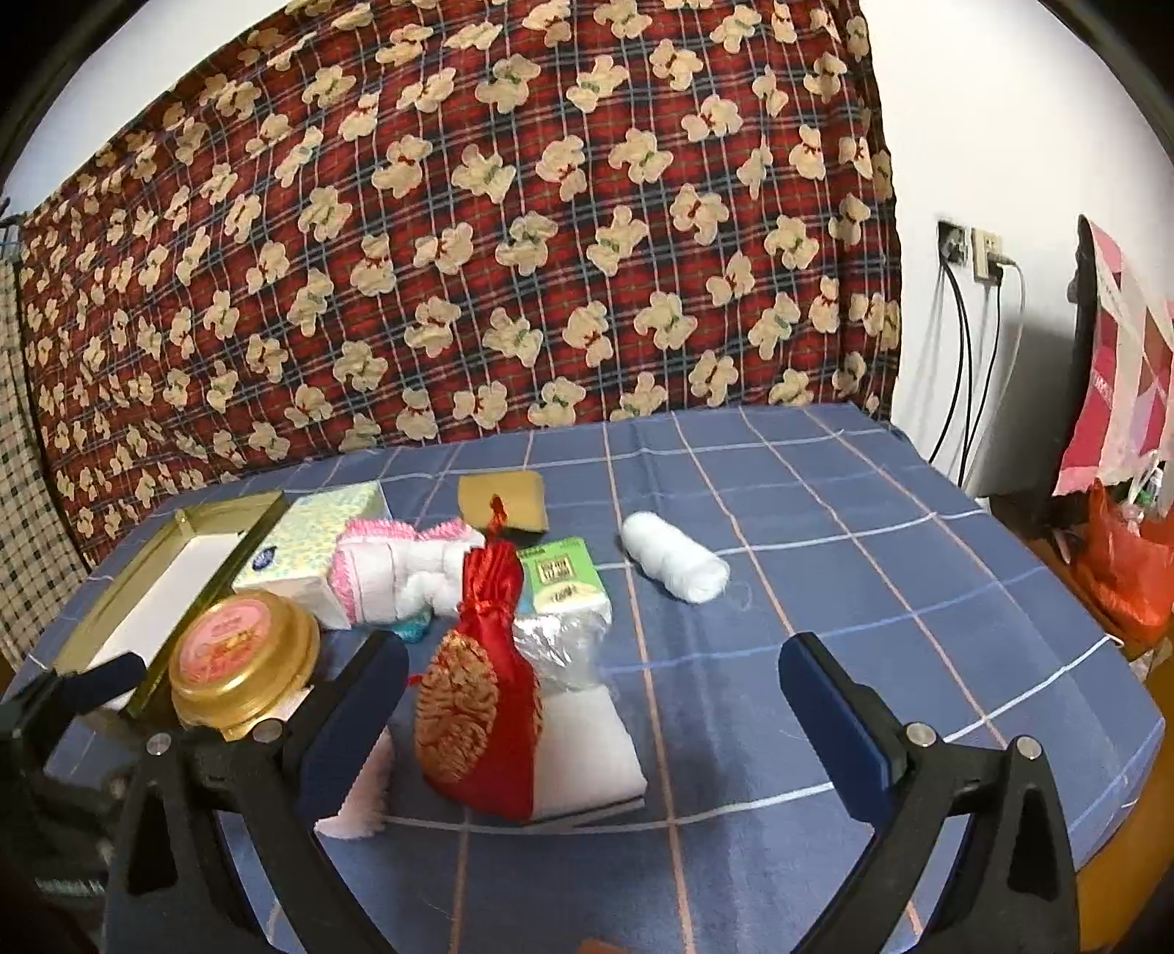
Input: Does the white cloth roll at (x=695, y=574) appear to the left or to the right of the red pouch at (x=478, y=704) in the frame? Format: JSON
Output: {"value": "right"}
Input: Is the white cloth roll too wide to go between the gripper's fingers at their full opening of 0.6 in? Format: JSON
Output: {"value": true}
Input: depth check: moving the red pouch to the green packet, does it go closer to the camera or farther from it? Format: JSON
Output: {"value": "farther"}
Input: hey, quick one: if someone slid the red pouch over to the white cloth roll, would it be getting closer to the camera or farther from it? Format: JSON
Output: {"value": "farther"}
